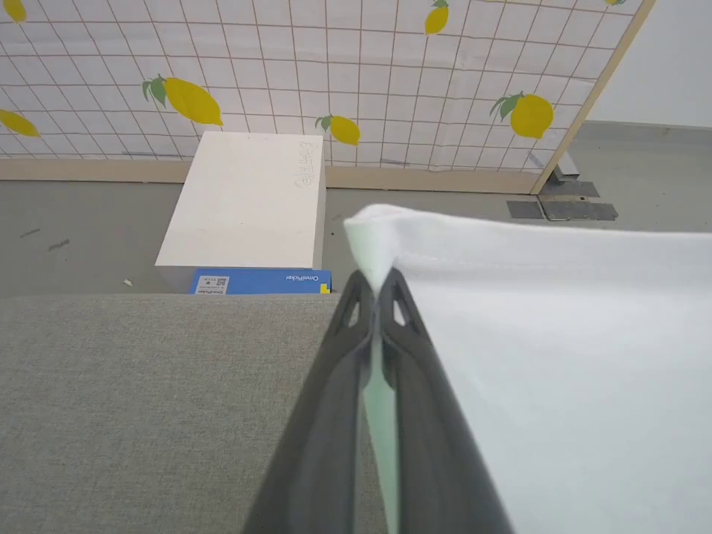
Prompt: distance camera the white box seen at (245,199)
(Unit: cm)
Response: Roughly 59.4 centimeters.

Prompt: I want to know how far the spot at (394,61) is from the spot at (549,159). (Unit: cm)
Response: Somewhere around 39.1 centimeters.

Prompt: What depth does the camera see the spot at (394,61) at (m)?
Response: I'd say 0.564 meters.

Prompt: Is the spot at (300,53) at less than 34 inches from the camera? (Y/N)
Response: Y

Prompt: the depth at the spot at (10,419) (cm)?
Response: Somewhere near 20.8 centimeters.

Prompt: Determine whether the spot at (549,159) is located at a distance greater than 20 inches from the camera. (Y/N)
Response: Y

